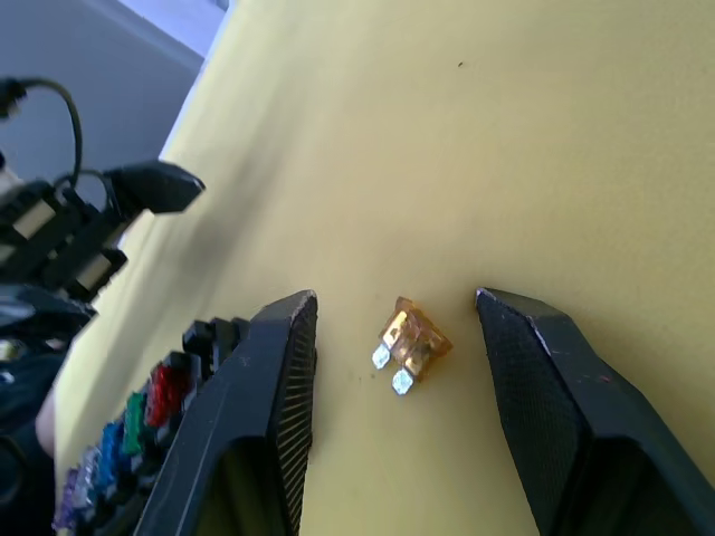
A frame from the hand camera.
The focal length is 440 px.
Which has the larger distance to the camera, the point at x=141, y=194 or the point at x=141, y=479?
Options: the point at x=141, y=479 | the point at x=141, y=194
Answer:
the point at x=141, y=194
Find the distance between the point at x=299, y=340 and the camera.
Options: 112 mm | 161 mm | 78 mm
Answer:
78 mm
Is the point at x=669, y=237 in excess of 200 mm from the lens?
Options: No | Yes
Answer:
No
Please report the distance between the lens and the point at x=435, y=384.
Options: 50 mm | 101 mm | 202 mm | 25 mm
Answer:
101 mm
The point at x=299, y=340 and the point at x=141, y=194: distance?
Options: 186 mm | 120 mm
Answer:
186 mm
Using depth, how far is the point at x=435, y=384 from the point at x=669, y=237?
Options: 120 mm | 55 mm
Answer:
55 mm
